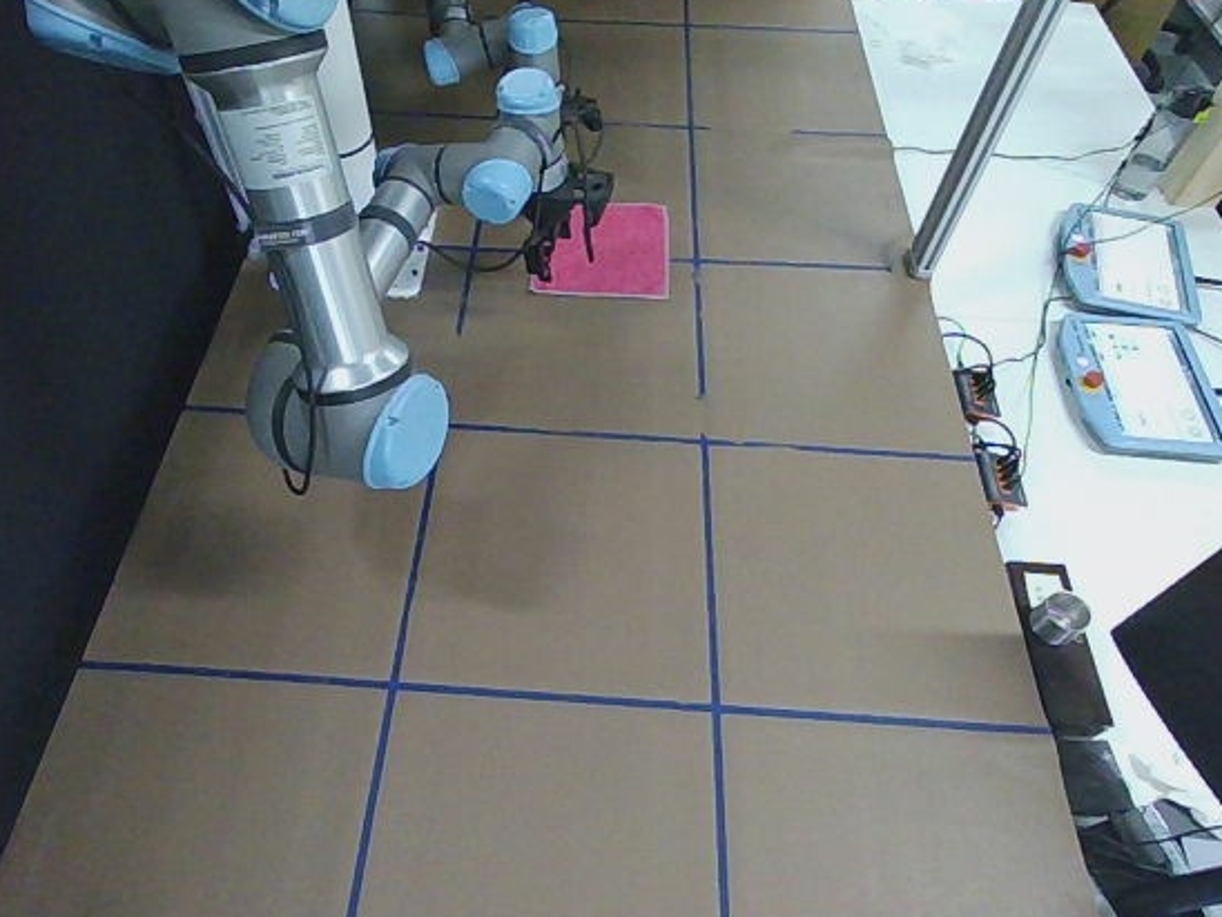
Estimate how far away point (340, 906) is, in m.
0.885
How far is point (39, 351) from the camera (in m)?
1.039
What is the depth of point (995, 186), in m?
1.756
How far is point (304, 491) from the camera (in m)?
1.182
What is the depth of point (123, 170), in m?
1.197
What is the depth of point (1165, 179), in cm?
171.0
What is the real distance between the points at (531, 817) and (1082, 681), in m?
0.730
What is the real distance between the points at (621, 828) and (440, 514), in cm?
47.2
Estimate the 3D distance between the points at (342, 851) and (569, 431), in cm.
63.5
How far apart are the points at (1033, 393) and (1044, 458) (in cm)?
13.0
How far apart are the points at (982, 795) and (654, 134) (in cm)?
130.6
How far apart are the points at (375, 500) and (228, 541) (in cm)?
20.6
